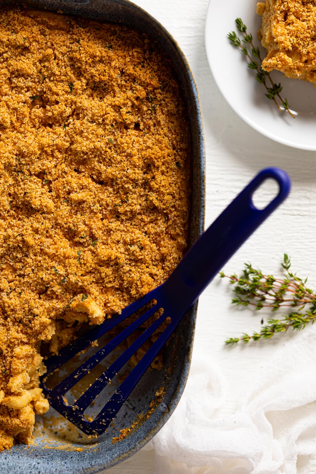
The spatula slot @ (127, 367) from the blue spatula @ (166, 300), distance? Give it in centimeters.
9.1 centimetres

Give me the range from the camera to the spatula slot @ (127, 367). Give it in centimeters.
50.9 centimetres

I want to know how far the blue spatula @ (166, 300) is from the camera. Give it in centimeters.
44.7 centimetres

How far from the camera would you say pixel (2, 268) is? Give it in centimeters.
46.2 centimetres

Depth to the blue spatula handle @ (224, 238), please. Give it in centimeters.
38.4 centimetres

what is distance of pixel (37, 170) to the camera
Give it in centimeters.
46.2 centimetres

